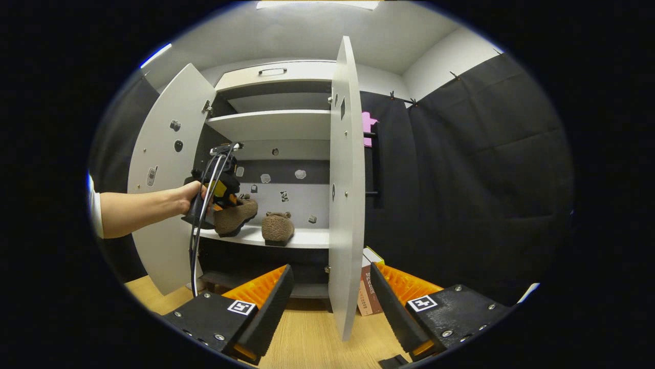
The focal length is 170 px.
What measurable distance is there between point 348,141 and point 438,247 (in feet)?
2.83

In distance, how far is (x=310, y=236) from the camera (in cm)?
54.4

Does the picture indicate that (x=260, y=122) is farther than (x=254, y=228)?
No

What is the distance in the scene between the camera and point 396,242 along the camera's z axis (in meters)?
0.83

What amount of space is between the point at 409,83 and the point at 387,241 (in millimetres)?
2000

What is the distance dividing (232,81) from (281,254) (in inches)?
33.88

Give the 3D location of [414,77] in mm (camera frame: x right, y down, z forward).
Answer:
(1012, -1492, 1291)

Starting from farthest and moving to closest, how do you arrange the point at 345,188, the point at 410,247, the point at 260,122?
the point at 410,247 → the point at 260,122 → the point at 345,188

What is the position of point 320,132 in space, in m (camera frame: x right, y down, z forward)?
(-0.035, -0.263, 0.640)

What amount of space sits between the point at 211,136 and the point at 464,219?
1.18m

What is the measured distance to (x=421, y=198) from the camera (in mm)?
884

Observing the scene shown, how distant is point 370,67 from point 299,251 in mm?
2330

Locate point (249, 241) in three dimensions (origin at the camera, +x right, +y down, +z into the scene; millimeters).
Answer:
(-224, 170, 406)

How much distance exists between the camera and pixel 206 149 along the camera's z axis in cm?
47.7

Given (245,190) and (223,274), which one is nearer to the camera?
(223,274)

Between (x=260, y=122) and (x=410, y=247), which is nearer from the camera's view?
(x=260, y=122)

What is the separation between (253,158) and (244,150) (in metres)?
0.07

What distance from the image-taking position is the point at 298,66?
0.45m

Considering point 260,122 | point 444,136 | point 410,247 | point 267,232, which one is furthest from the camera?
point 410,247

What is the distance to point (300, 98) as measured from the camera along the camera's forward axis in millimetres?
577

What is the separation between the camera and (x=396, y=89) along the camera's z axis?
1477 millimetres

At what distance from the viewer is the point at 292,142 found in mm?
744

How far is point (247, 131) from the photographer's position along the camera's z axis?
0.58 m
